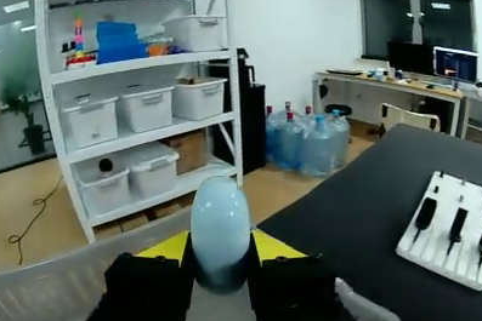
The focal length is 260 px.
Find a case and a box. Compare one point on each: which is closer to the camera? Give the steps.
Case: pixel (220, 229), depth ≈ 9.5 cm
Box: pixel (38, 308), depth ≈ 17.4 cm
Compare the depths: 9.5 < 17.4
Closer: case
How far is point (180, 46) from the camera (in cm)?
149.7
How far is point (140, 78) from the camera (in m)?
1.775
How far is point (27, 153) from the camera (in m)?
2.172
